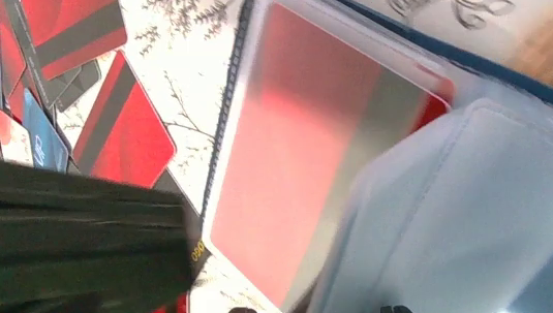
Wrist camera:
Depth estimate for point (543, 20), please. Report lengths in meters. 0.084 m
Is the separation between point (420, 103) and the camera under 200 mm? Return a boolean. True
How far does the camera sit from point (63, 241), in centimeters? 6.5 cm
